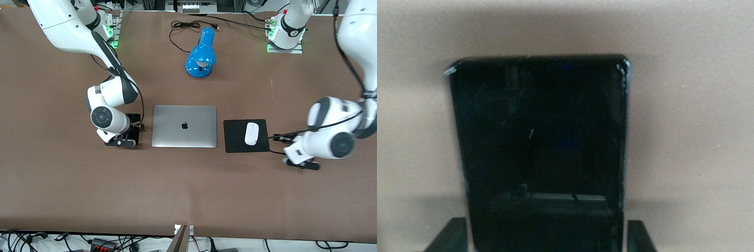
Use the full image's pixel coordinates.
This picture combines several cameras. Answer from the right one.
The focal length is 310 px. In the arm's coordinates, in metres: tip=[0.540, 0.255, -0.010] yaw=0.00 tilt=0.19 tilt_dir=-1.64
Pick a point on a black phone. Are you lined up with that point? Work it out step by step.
Black phone: at (539, 164)
Where the gripper would land: (550, 230)
Gap right in the picture ≈ -0.001 m
Gap up in the picture ≈ 0.052 m
Picture right, in the arm's axes = (cos(yaw), sin(yaw)) = (cos(0.00), sin(0.00)) = (1.000, 0.000)
Picture up, in the arm's axes = (-sin(yaw), cos(yaw)) = (0.000, 1.000)
Move = gap right × picture right + gap up × picture up = -0.001 × (1.000, 0.000) + 0.052 × (0.000, 1.000) = (-0.001, 0.052) m
Goal = tip + move = (0.540, 0.255) + (-0.001, 0.052) = (0.539, 0.307) m
Length of the move = √((-0.001)² + 0.052²) = 0.052 m
Lined up (within 0.02 m)? 0.052 ≥ 0.02, so no
